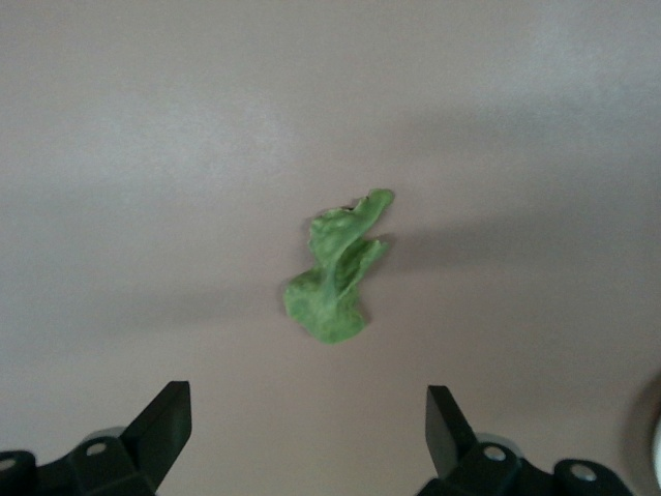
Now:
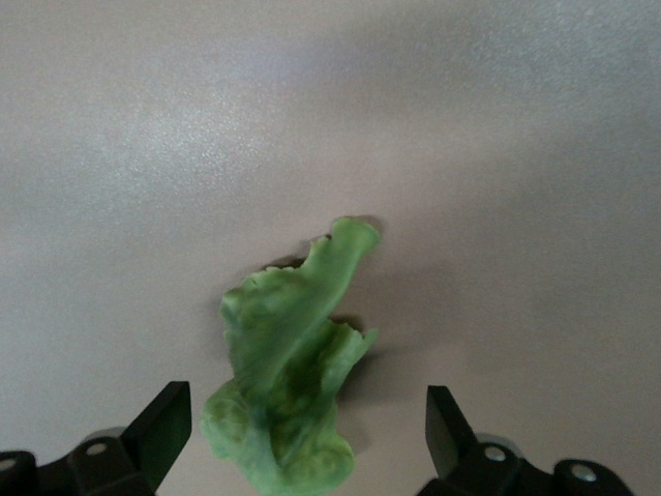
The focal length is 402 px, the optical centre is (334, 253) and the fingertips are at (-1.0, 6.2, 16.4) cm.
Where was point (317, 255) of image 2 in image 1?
[361, 205]
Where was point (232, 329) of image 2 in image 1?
[317, 235]
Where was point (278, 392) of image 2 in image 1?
[337, 268]
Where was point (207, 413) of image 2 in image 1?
[292, 285]
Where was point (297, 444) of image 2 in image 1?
[344, 294]
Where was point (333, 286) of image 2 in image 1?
[370, 217]
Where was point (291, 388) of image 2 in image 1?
[343, 267]
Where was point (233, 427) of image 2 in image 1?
[310, 286]
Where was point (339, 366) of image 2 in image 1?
[369, 256]
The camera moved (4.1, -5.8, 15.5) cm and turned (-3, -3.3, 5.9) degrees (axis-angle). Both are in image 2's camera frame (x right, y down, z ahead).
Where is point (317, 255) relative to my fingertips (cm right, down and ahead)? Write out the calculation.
Match in image 1: (361, 205)
Lens distortion: small
Corrected for the turn = (361, 205) rotated by (3, 3.3, -5.9) degrees = (378, 179)
Shift in y = 179 - 255 = -76 px
Pixels from centre = 179 - 253 = -74 px
Depth = (focal length · move down - pixels from centre · move ahead) / shift = (402 · (-5.8) - (-74) · 15.5) / (-76) = (-2331.6 - (-1147)) / (-76) = -1184.6 / (-76) = 15.6 cm
Right of the camera = (x - centre x) · depth / focal length = (317 - 334) · 15.6 / 402 = -0.7 cm
Down from the camera = (y - centre y) · depth / focal length = (255 - 253) · 15.6 / 402 = 0.1 cm
From the fingertips = (right, down, depth) - fingertips = (-0.7, 0.1, 15.6) - (-1.0, 6.2, 16.4) = (0.3, -6.1, -0.8) cm
Between the fingers? no
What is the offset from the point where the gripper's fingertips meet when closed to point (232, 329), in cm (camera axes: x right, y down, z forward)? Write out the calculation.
Match in image 1: (317, 235)
Lens distortion: small
Corrected for the turn = (317, 235) rotated by (3, 3.3, -5.9) degrees = (337, 215)
Shift in y = 215 - 329 = -114 px
Pixels from centre = 215 - 253 = -38 px
Depth = (focal length · move down - pixels from centre · move ahead) / shift = (402 · (-5.8) - (-38) · 15.5) / (-114) = (-2331.6 - (-589)) / (-114) = -1742.6 / (-114) = 15.3 cm
Right of the camera = (x - centre x) · depth / focal length = (232 - 334) · 15.3 / 402 = -3.9 cm
Down from the camera = (y - centre y) · depth / focal length = (329 - 253) · 15.3 / 402 = 2.9 cm
From the fingertips = (right, down, depth) - fingertips = (-3.9, 2.9, 15.3) - (-1.0, 6.2, 16.4) = (-2.9, -3.3, -1.1) cm
Between the fingers? no
